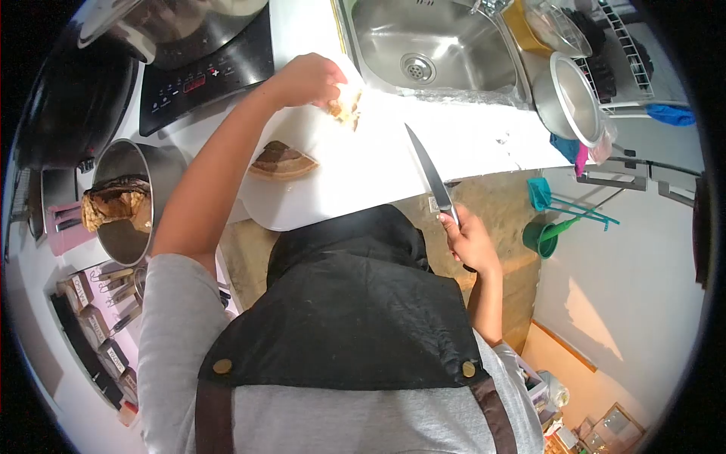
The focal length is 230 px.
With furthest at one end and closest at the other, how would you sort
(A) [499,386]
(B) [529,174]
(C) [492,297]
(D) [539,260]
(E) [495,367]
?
(D) [539,260] → (B) [529,174] → (C) [492,297] → (E) [495,367] → (A) [499,386]

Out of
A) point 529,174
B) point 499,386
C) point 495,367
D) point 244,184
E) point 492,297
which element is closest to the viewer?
point 499,386

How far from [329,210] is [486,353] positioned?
1.000ft

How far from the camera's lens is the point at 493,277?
0.981ft

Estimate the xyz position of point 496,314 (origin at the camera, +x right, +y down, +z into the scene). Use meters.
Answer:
(0.221, 0.135, 0.299)

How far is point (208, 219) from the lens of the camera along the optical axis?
0.199 meters

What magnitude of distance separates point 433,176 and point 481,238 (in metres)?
0.119

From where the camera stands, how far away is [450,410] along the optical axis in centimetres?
13.0

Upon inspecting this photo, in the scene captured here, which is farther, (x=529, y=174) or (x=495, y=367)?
(x=529, y=174)

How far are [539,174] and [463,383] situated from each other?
1.747 metres

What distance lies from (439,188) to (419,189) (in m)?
0.052

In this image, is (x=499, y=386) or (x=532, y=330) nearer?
(x=499, y=386)

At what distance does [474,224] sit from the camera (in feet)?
1.034

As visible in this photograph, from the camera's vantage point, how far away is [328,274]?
0.781ft

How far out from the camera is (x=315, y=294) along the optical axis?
0.688 feet

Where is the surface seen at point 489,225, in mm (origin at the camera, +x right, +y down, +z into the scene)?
(951, -25, 1467)

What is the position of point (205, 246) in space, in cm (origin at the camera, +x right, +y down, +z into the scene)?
(-16.2, 1.9, 21.1)

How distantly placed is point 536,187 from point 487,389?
1701 millimetres

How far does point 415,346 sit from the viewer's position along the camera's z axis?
176 millimetres

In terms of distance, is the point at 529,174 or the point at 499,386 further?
the point at 529,174

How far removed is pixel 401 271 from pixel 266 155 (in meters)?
0.233

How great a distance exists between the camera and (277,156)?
295 mm

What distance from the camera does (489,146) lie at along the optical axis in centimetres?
39.2
